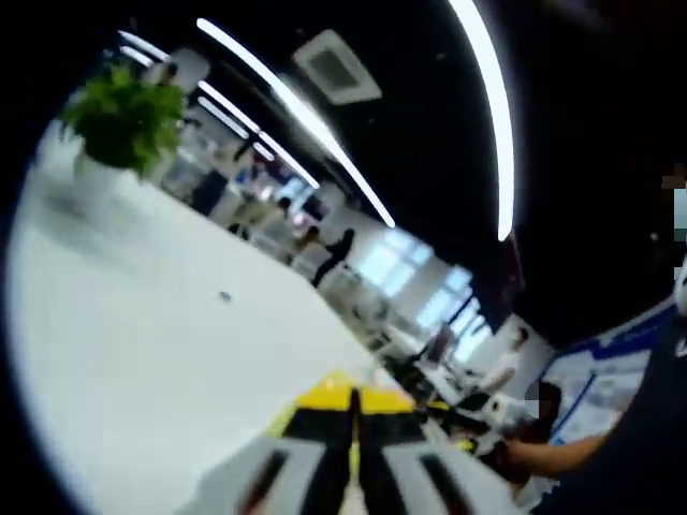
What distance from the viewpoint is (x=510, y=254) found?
0.873m

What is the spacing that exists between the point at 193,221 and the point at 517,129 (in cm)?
237.5

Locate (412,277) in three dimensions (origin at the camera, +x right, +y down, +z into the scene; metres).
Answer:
(1.209, -0.049, 4.675)

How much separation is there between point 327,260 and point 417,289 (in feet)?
6.729

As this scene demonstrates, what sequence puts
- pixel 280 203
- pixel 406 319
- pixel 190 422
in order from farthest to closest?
pixel 406 319 → pixel 280 203 → pixel 190 422

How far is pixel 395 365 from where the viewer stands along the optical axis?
7.453 ft

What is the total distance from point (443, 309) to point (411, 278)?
976 millimetres

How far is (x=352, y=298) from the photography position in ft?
15.010

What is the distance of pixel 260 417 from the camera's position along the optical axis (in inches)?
10.78

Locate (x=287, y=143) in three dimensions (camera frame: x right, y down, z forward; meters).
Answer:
(-1.760, -3.507, 4.816)

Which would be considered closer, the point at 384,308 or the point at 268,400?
the point at 268,400

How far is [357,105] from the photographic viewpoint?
7.958ft

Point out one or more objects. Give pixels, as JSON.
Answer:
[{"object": "smooth white worktop", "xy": [128, 322]}]

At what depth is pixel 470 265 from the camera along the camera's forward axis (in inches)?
166.95

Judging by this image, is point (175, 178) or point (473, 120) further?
point (175, 178)

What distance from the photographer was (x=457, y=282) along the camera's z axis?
4.214m

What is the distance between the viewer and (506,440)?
270mm

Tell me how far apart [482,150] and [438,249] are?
2941mm
